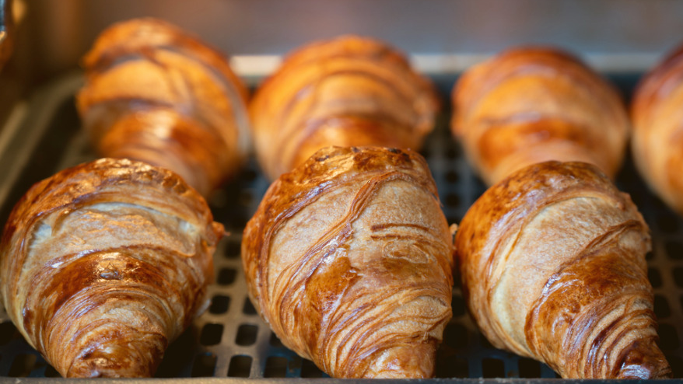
> I'm wondering whether the croissant at pixel (353,262) is less wide than 0.05 m.
Nope.
> what depth is the croissant at pixel (353,262) at
I need it in m.
0.422
